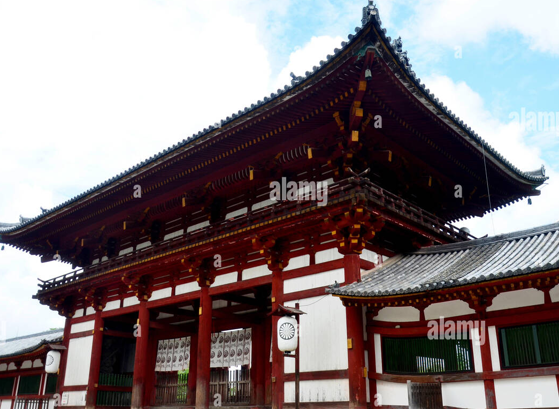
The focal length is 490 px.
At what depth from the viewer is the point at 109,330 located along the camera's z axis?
70.4 ft

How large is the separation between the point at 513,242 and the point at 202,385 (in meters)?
10.7

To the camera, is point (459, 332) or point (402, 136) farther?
point (402, 136)

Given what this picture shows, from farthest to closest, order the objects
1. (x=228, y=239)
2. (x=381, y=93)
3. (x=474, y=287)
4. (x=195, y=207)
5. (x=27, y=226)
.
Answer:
(x=27, y=226) > (x=195, y=207) > (x=228, y=239) > (x=381, y=93) > (x=474, y=287)

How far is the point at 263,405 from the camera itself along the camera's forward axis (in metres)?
16.8

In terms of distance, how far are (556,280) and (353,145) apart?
6363mm

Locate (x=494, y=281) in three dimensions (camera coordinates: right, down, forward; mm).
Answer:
(4656, 1671, 10388)

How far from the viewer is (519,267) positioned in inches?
412

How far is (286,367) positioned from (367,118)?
7371 millimetres

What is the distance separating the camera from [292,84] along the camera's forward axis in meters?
13.1

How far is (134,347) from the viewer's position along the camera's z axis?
2248 cm

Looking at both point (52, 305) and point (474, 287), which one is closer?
point (474, 287)

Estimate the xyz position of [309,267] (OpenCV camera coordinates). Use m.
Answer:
(0.89, 1.83, 14.17)

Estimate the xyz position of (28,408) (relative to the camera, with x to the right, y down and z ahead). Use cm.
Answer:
(-1170, 948, 2304)

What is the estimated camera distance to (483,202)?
64.5 ft

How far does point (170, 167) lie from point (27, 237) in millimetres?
11170

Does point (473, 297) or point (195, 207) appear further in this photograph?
point (195, 207)

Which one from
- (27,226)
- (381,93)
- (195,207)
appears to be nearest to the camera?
(381,93)

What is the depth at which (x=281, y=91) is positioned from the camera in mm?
13403

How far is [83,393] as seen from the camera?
20688 mm

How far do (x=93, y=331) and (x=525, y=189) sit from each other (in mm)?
18885

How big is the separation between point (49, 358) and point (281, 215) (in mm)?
13820

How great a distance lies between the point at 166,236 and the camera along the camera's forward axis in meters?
20.4
